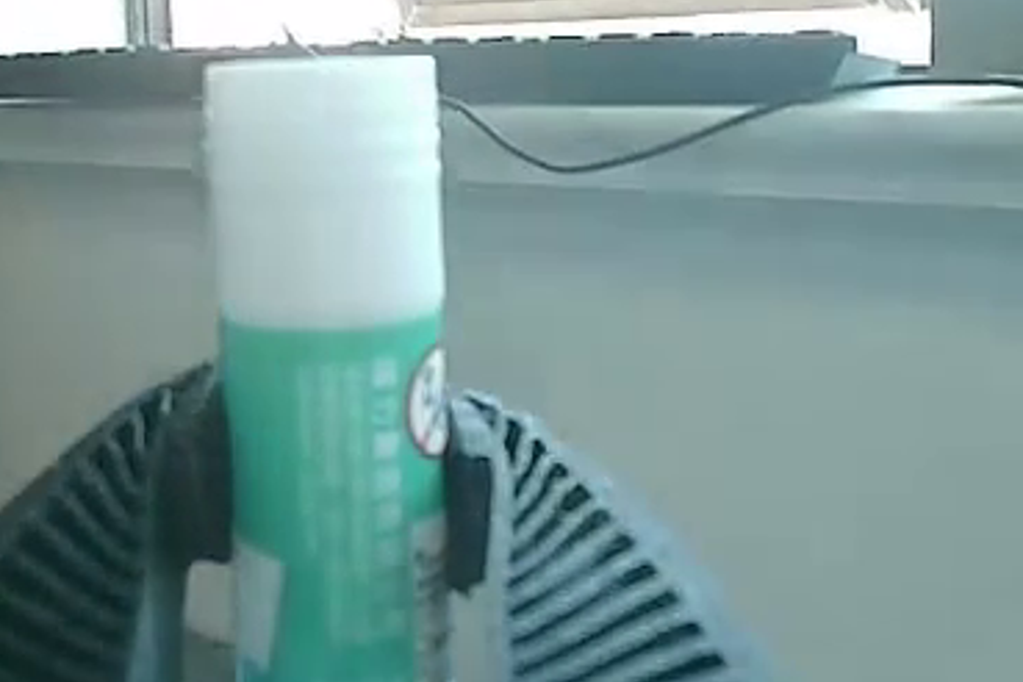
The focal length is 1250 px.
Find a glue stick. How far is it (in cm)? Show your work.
Pixel: (331, 414)
Edges: (232, 449), (445, 442)
Size in pixels = sqrt((445 - 232)^2 + (449 - 442)^2) = 213 px
True size ≈ 2.0 cm
Distance from the camera = focal length * true size / size in pixels = 1250 * 2.0 / 213 = 11.7 cm
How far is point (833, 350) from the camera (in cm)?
43.6
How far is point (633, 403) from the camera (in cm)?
48.1
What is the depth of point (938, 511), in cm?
42.1
